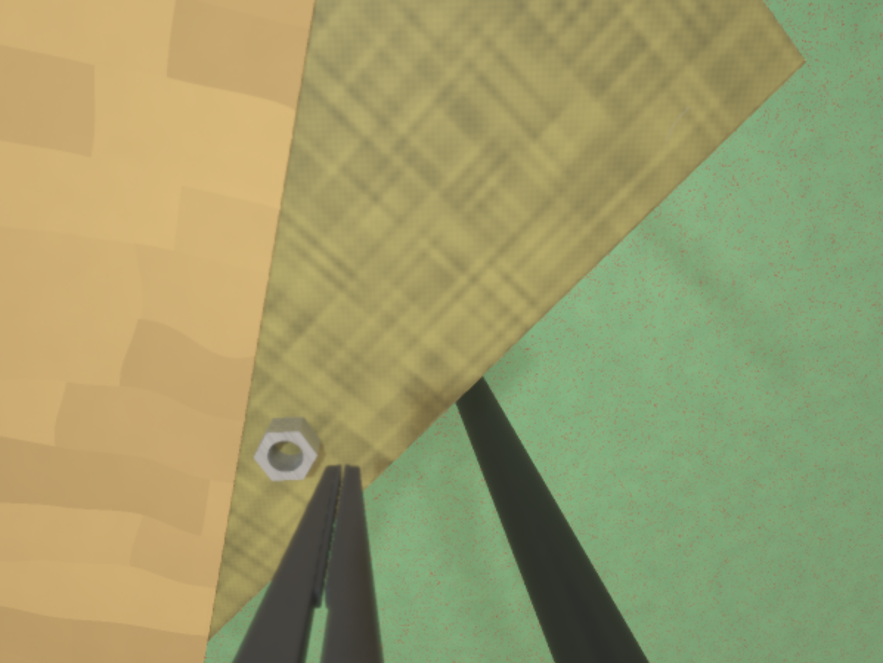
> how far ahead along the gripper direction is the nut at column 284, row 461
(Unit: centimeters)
Still 5.0 cm.
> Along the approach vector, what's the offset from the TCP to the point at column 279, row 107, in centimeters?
Estimated 5.5 cm.
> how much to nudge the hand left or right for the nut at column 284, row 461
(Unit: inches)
That's 1.1 in left.
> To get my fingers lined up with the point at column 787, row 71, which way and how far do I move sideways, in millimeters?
About 134 mm right, I think.
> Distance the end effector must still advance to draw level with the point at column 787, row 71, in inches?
2.5 in forward.
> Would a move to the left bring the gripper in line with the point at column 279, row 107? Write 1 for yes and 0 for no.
1
